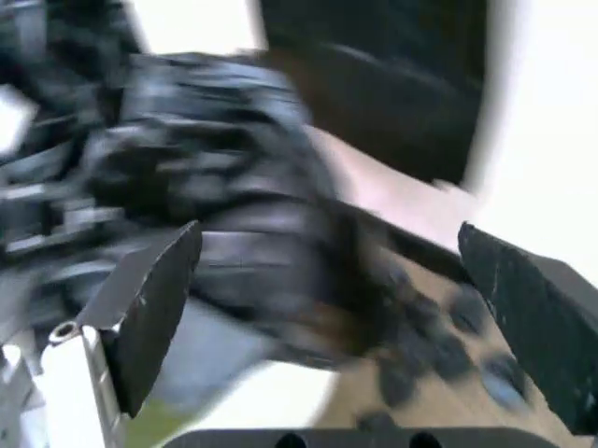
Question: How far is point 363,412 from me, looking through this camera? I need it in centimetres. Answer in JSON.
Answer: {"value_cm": 47.5}

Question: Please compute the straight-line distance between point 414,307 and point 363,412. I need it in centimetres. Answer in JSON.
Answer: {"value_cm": 16.7}

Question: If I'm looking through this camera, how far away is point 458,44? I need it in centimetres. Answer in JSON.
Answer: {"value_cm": 28.6}

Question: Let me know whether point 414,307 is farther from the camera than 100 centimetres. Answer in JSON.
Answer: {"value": false}

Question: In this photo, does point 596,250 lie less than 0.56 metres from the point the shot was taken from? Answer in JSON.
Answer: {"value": true}

